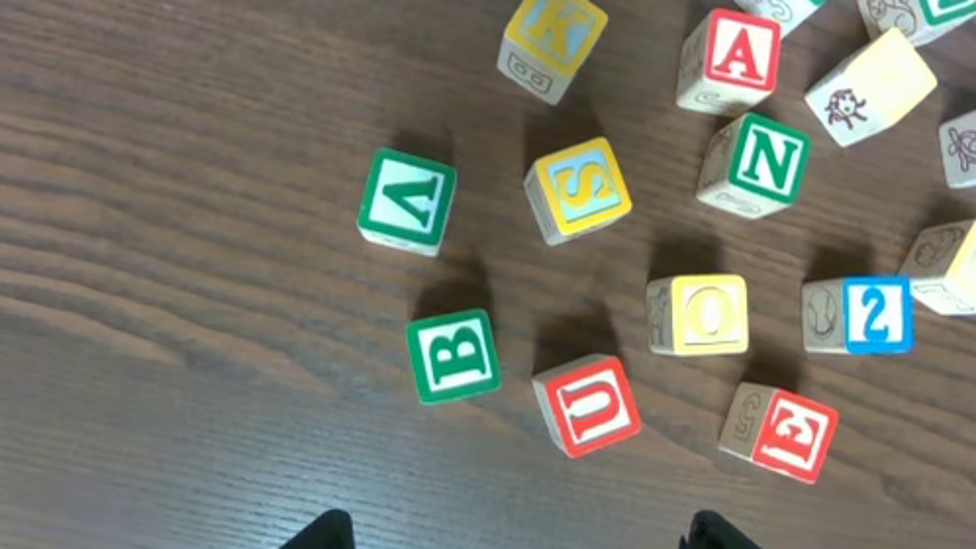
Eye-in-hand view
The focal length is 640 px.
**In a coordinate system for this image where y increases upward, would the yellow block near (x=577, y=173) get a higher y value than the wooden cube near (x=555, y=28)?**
no

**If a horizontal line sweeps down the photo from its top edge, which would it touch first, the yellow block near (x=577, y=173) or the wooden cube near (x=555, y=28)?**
the wooden cube

